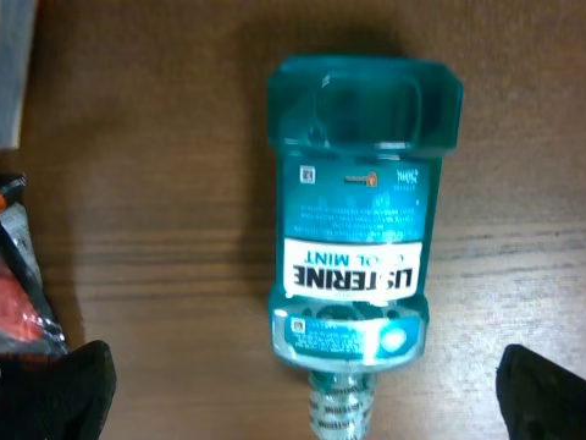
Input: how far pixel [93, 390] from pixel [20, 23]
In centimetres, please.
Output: around 15.4 centimetres
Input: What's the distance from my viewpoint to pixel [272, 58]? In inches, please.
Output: around 6.9 inches
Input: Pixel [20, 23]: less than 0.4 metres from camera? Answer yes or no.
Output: yes
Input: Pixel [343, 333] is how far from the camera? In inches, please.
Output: around 6.6 inches
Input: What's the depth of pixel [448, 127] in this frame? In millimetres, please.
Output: around 151 millimetres
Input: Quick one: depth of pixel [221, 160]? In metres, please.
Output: around 0.189 metres
